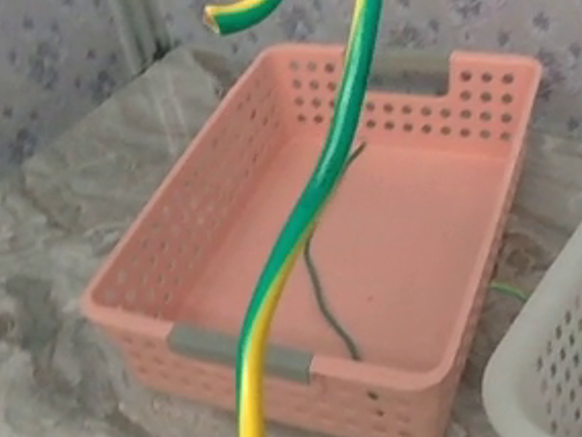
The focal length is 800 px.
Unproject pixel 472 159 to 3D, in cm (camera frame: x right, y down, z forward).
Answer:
(13.6, -4.4, 61.3)

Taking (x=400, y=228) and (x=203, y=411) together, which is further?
(x=400, y=228)

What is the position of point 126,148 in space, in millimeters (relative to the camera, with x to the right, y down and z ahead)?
(-147, -61, 709)

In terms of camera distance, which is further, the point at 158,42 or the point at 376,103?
the point at 158,42

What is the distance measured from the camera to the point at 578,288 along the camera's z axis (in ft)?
1.24

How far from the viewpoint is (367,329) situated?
50.3 centimetres

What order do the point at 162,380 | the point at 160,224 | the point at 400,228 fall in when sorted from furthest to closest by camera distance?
the point at 400,228 > the point at 160,224 > the point at 162,380

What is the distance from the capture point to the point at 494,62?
0.57 meters

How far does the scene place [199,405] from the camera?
48.2 cm

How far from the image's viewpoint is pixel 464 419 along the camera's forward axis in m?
0.45

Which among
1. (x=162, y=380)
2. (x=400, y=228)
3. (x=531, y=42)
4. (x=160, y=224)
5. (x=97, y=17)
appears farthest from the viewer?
(x=97, y=17)

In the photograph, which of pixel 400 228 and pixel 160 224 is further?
pixel 400 228

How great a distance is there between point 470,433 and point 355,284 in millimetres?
133

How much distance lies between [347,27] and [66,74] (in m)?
0.30

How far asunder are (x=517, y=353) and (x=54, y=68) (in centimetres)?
60.6

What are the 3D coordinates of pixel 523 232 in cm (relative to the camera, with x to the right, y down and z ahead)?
(15.9, 1.0, 55.5)

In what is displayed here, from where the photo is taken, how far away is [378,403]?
1.333ft

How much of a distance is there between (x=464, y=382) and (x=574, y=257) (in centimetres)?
11.8

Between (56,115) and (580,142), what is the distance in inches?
19.99

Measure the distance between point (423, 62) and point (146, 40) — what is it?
0.39 m

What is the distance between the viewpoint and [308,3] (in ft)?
2.39

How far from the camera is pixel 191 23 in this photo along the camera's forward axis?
2.760ft

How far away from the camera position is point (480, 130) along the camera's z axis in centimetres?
60.0
